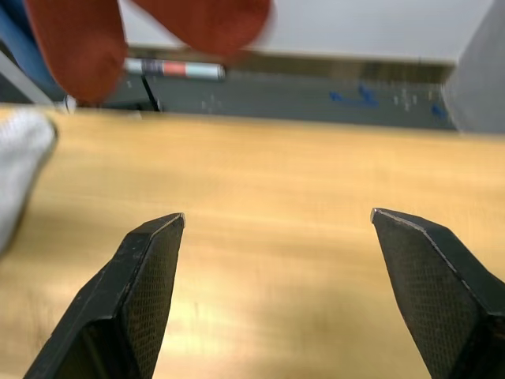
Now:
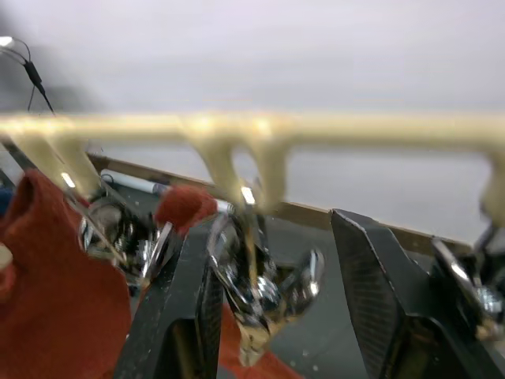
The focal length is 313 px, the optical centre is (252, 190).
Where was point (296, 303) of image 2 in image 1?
moved
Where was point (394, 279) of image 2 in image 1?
on the gripper
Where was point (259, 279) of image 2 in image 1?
out of view
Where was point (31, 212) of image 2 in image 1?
out of view
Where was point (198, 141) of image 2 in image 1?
out of view
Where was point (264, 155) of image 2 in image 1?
out of view
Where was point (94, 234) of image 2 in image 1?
out of view
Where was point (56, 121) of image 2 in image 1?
out of view
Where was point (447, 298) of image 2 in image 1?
on the gripper
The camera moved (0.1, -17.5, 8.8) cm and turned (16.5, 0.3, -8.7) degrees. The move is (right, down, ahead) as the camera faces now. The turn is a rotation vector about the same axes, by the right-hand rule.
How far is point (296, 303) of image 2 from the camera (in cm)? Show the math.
Match in image 1: it moved, so can't triangulate
Depth by eye: about 8.2 cm
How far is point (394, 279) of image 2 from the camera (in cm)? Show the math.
Match in image 1: it moves with the camera, so can't triangulate
Depth by eye: about 6.5 cm
